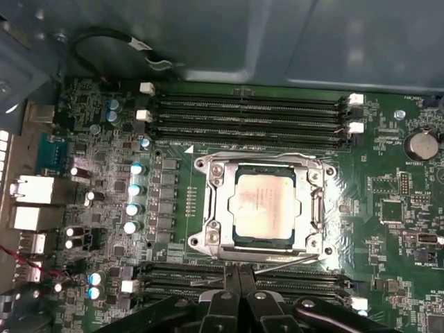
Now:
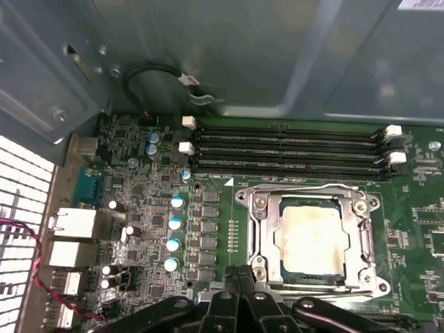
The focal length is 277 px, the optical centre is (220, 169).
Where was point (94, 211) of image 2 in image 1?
[52, 179]
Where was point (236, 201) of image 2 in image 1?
[195, 168]
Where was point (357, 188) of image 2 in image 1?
[315, 157]
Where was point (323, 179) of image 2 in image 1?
[283, 147]
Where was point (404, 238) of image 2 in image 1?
[355, 207]
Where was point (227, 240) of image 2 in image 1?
[185, 205]
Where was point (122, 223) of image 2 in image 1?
[86, 188]
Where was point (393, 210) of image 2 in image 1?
[348, 179]
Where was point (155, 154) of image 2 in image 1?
[116, 121]
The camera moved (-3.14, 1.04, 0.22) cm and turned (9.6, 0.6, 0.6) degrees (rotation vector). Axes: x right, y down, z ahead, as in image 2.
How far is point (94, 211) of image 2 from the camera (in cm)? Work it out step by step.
Match in image 1: (52, 179)
Lens distortion: small
Without the rotation = (52, 179) rotated by (-9.6, -0.6, -0.6) degrees = (45, 228)
Shift in x = 45 - 94 = -49 px
Pixels from centre = 45 - 220 = -175 px
Depth = (focal length * move right - pixels from centre * move ahead) / shift = (277 * (-3.14) - (-175) * 0.22) / (-49) = (-869.78 - (-38.5)) / (-49) = -831.28 / (-49) = 17.0 cm
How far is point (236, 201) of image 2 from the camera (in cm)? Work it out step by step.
Match in image 1: (195, 168)
Lens distortion: small
Without the rotation = (195, 168) rotated by (-9.6, -0.6, -0.6) degrees = (192, 215)
Shift in x = 192 - 236 = -44 px
Pixels from centre = 192 - 220 = -28 px
Depth = (focal length * move right - pixels from centre * move ahead) / shift = (277 * (-3.14) - (-28) * 0.22) / (-44) = (-869.78 - (-6.16)) / (-44) = -863.62 / (-44) = 19.6 cm
